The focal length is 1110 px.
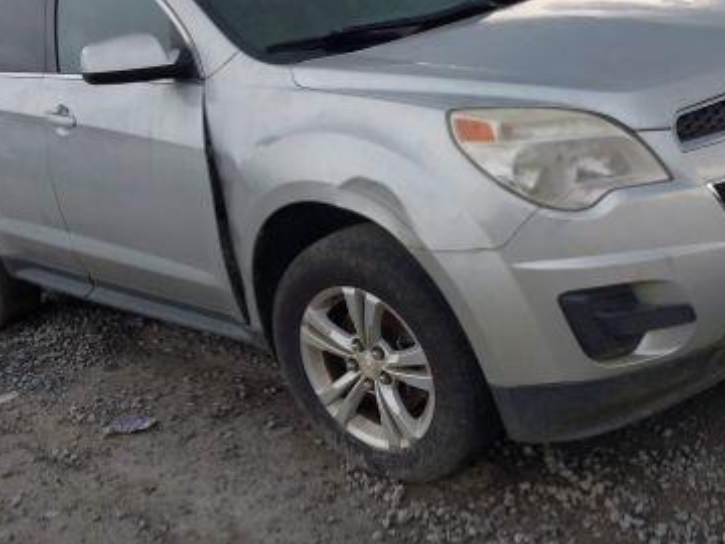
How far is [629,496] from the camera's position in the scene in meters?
3.10

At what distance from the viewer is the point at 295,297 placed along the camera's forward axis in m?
3.33

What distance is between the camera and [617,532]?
2.96 metres

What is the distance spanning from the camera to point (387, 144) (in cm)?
296

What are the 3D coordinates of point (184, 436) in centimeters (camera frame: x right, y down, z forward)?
(-65, 59, 406)

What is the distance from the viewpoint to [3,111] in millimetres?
4607

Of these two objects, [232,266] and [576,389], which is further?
[232,266]

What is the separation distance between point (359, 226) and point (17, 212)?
7.23ft

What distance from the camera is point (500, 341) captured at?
2.86 metres

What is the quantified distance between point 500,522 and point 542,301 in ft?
2.36

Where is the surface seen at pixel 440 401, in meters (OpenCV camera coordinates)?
(0.21, 0.36, 3.07)

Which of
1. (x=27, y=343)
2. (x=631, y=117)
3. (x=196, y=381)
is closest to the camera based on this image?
(x=631, y=117)

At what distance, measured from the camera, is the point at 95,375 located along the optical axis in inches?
190

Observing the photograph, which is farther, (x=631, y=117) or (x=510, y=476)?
(x=510, y=476)

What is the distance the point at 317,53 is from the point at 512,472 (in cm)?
141

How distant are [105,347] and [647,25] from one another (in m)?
3.01

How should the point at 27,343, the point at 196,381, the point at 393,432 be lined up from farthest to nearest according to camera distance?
1. the point at 27,343
2. the point at 196,381
3. the point at 393,432

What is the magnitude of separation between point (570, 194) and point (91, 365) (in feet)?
9.39

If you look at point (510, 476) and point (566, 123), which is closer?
point (566, 123)

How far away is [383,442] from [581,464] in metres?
0.59

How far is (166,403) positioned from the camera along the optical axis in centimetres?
437

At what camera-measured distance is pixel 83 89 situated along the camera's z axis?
4.07m

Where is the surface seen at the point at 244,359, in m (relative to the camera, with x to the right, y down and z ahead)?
(-0.49, 0.36, 4.66)
